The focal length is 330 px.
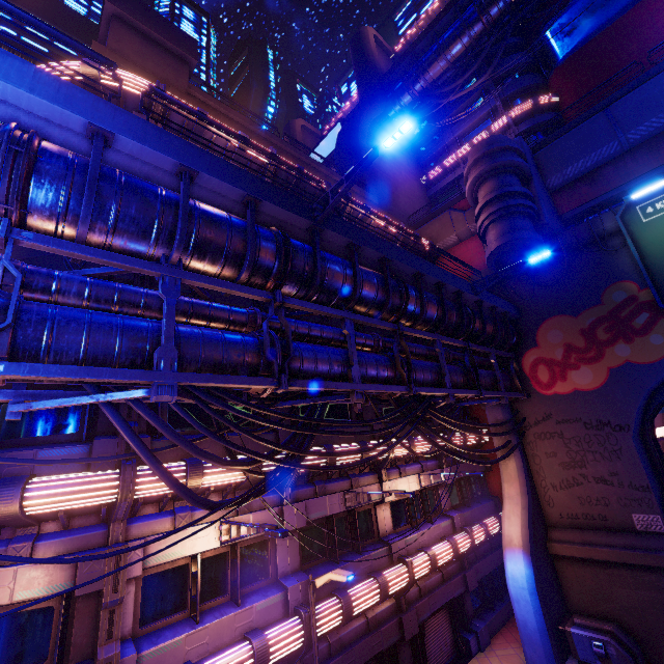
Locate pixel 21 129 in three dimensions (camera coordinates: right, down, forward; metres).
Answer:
(-5.32, -3.47, 5.68)

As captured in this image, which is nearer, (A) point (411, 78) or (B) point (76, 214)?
(B) point (76, 214)

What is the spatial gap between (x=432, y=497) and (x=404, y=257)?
12873 mm

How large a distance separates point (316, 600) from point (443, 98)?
45.5 m

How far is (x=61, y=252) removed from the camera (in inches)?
222

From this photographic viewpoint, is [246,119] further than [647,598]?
Yes

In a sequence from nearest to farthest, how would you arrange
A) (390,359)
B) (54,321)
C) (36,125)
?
(54,321), (36,125), (390,359)

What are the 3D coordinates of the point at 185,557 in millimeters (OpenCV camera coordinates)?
(-4025, 6186, 9102)

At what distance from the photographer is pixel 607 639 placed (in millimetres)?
12828

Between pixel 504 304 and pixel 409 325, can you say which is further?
pixel 504 304

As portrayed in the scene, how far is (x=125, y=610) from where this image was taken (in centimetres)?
802

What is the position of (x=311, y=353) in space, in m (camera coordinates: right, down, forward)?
(-0.54, 0.57, 8.91)

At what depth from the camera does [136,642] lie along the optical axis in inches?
313

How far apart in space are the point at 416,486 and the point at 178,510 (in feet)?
35.4

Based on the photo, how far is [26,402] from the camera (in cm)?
621

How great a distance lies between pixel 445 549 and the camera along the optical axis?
587 inches

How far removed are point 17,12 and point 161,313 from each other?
18.5 feet

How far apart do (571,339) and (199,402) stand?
18024 mm

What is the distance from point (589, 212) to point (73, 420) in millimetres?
26289

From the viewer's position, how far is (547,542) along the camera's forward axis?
16.0 metres

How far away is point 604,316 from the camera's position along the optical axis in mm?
16062

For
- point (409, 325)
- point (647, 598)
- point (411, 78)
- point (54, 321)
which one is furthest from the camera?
point (411, 78)

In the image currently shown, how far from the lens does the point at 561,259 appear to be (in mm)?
17766
